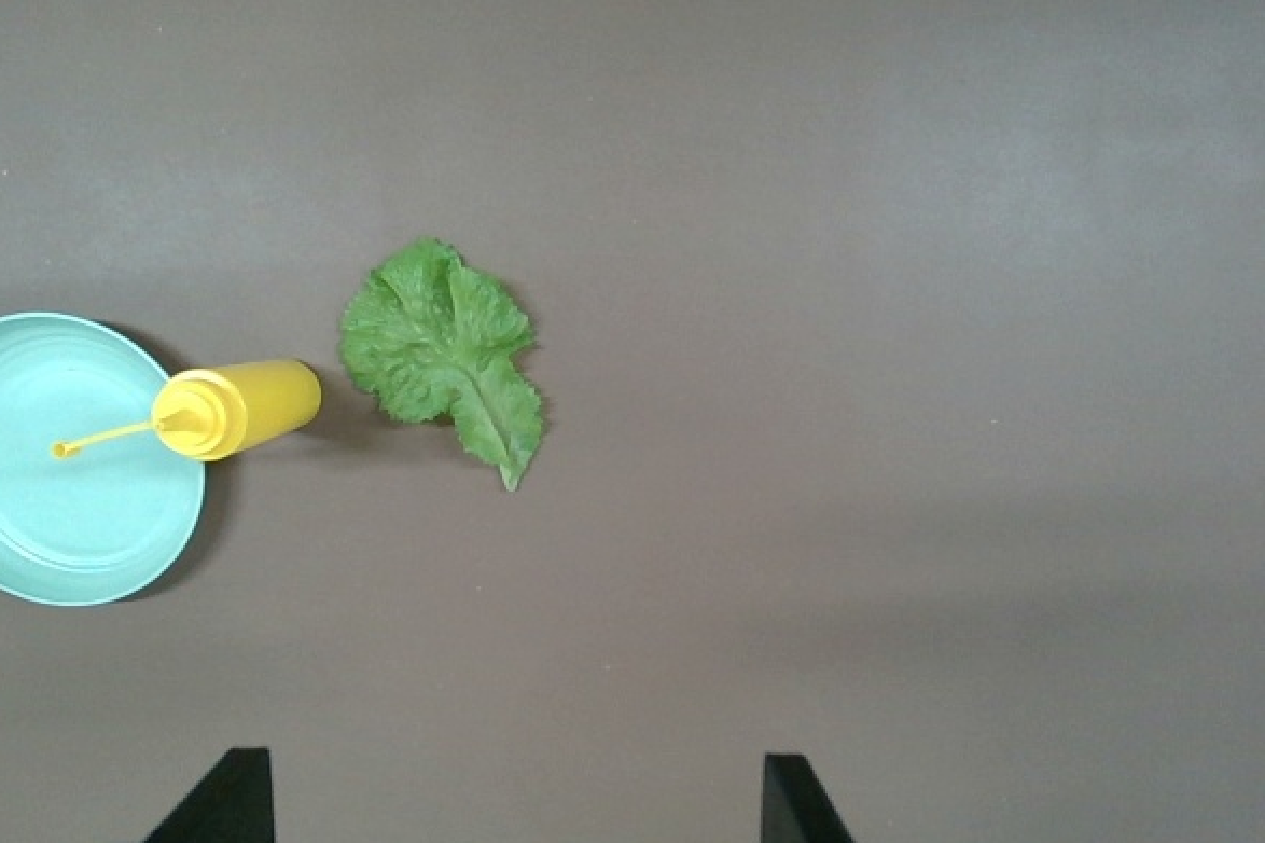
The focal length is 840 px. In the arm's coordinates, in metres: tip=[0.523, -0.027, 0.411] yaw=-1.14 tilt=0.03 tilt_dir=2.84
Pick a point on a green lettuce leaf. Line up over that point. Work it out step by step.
Green lettuce leaf: pixel (434, 330)
Where the gripper would land: (573, 472)
Gap right in the image ≈ -0.090 m
Gap up in the image ≈ 0.095 m
Image right, in the arm's axes = (cos(yaw), sin(yaw)) = (cos(-1.14), sin(-1.14)) = (0.418, -0.909)
Image up, in the arm's axes = (-sin(yaw), cos(yaw)) = (0.909, 0.418)
Move = gap right × image right + gap up × image up = -0.090 × (0.418, -0.909) + 0.095 × (0.909, 0.418) = (0.049, 0.122) m
New position = tip + move = (0.523, -0.027) + (0.049, 0.122) = (0.572, 0.095) m
Distance to move = √(0.049² + 0.122²) = 0.131 m
Already lined up (within 0.02 m)? 0.131 ≥ 0.02, so no
